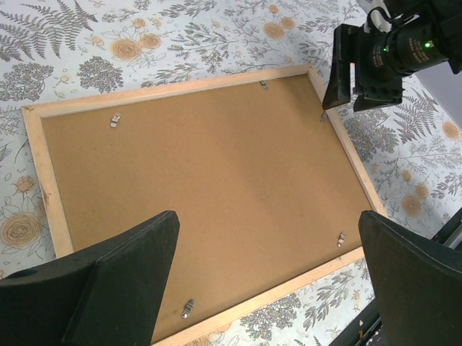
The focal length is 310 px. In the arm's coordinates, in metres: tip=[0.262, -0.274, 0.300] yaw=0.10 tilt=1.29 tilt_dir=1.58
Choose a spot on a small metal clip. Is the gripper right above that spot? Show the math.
Small metal clip: pixel (190, 304)
Where the gripper would land: (201, 270)
Gap right in the picture: about -0.009 m
Gap up in the picture: about -0.039 m
Picture right, in the arm's axes = (cos(yaw), sin(yaw)) = (cos(0.10), sin(0.10)) = (0.995, 0.100)
Picture up, in the arm's axes = (-sin(yaw), cos(yaw)) = (-0.100, 0.995)
Move = gap right * picture right + gap up * picture up = -0.009 * (0.995, 0.100) + (-0.039) * (-0.100, 0.995) = (-0.005, -0.040) m
New position = tip + move = (0.262, -0.274) + (-0.005, -0.040) = (0.257, -0.314) m
Distance to move = sqrt((-0.005)^2 + (-0.040)^2) = 0.040 m
Lined up (within 0.02 m)? 0.040 >= 0.02, so no
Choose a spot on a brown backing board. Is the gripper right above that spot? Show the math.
Brown backing board: pixel (224, 154)
Where the gripper would land: (201, 270)
Gap right in the picture: about 0.019 m
Gap up in the picture: about 0.165 m
Picture right, in the arm's axes = (cos(yaw), sin(yaw)) = (cos(0.10), sin(0.10)) = (0.995, 0.100)
Picture up, in the arm's axes = (-sin(yaw), cos(yaw)) = (-0.100, 0.995)
Move = gap right * picture right + gap up * picture up = 0.019 * (0.995, 0.100) + 0.165 * (-0.100, 0.995) = (0.002, 0.166) m
New position = tip + move = (0.262, -0.274) + (0.002, 0.166) = (0.264, -0.108) m
Distance to move = sqrt(0.002^2 + 0.166^2) = 0.166 m
Lined up (within 0.02 m)? 0.166 >= 0.02, so no
